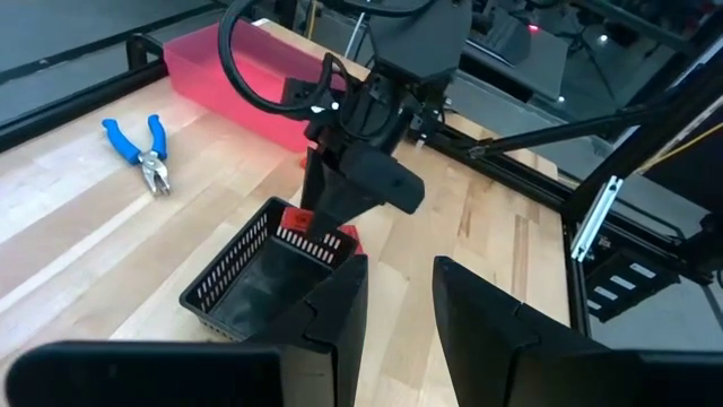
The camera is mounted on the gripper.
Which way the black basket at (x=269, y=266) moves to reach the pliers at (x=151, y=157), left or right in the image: left.
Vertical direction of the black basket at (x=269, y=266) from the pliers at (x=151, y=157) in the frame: down
